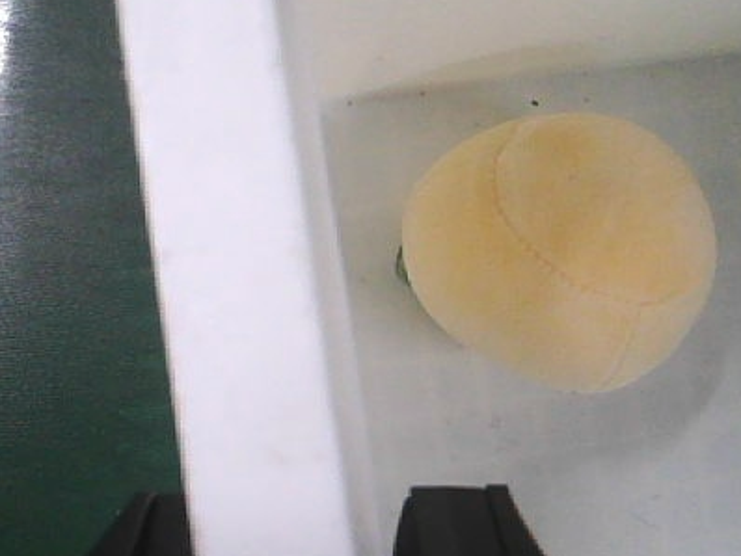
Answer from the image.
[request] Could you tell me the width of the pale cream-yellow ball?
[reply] 84 mm.
